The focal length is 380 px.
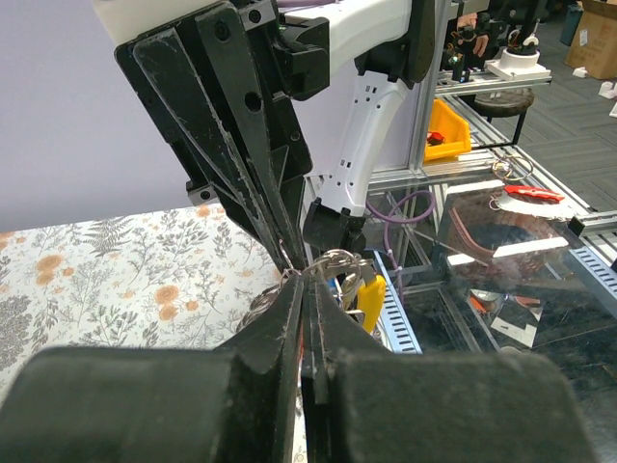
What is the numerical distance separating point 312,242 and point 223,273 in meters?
0.197

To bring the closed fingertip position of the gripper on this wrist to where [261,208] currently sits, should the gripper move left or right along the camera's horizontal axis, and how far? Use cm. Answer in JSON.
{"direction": "left", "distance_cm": 1.9}

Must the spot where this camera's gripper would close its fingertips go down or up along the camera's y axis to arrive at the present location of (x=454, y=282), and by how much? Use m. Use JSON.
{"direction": "down", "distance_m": 0.058}

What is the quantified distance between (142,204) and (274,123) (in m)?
0.738

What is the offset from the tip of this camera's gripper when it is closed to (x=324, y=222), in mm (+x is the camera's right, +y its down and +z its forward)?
(23, -39, 395)

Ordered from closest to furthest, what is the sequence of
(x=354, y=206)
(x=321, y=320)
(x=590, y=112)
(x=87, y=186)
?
(x=321, y=320) < (x=354, y=206) < (x=87, y=186) < (x=590, y=112)

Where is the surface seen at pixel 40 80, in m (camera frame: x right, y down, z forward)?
(-0.480, -0.277, 0.658)

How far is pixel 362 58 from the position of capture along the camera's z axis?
50.0 centimetres

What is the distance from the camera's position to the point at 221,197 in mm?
221

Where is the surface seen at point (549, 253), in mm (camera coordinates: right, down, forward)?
(432, 30, 673)

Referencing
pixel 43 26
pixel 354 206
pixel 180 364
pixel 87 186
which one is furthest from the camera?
pixel 87 186

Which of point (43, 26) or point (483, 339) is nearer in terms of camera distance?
point (483, 339)

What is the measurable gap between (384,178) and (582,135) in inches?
108.27

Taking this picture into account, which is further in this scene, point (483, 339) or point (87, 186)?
point (87, 186)

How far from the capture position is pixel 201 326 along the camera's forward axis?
584 millimetres

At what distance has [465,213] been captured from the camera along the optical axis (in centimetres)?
76.7

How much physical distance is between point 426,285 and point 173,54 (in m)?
0.553

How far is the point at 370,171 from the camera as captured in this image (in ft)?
1.770

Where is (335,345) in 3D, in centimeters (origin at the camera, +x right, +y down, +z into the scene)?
(0.5, 2.3, 7.9)

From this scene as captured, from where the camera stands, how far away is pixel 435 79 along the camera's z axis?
2.492 feet

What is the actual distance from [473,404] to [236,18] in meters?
0.180

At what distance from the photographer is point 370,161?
532 millimetres

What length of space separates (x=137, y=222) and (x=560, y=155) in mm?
2822

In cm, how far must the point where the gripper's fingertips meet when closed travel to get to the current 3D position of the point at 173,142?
11.5

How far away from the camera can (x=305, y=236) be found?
56.9cm

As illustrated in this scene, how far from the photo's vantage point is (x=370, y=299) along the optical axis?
0.211 metres

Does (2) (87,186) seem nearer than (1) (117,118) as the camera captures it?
No
